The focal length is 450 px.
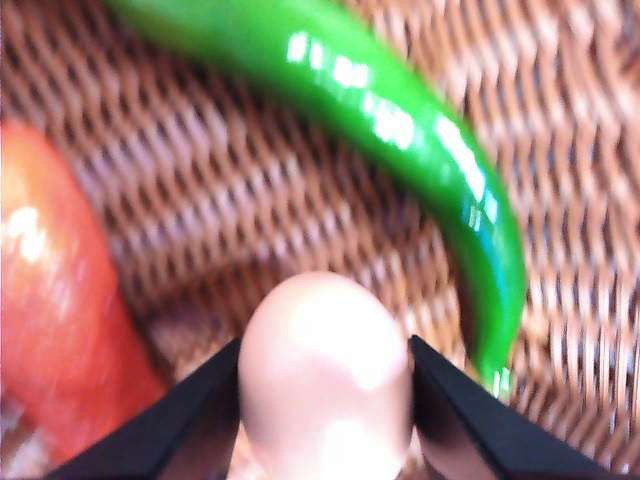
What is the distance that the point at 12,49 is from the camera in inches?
4.39

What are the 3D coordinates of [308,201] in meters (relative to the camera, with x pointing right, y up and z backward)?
(-0.007, 0.011, -0.133)

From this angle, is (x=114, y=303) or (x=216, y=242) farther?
(x=216, y=242)

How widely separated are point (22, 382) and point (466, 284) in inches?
4.45

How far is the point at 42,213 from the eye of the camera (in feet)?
0.303

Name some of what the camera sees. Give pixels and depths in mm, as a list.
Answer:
- green pepper (430, 150): 106 mm
- pinkish-tan egg (325, 365): 90 mm
- red vegetable (49, 300): 94 mm

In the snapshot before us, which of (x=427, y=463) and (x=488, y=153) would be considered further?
(x=488, y=153)

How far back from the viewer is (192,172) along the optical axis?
0.125 metres

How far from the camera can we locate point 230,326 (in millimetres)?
136

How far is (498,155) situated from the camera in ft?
0.410

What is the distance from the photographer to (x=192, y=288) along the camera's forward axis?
0.430ft

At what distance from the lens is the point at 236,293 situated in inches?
5.27

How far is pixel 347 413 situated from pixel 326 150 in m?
0.072

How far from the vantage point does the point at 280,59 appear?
9.5 centimetres

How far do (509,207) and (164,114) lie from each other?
0.094 m

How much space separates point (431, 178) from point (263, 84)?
1.77 inches

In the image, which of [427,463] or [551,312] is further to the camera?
[551,312]

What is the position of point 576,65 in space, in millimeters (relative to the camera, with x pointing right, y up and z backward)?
(54, 39, -101)
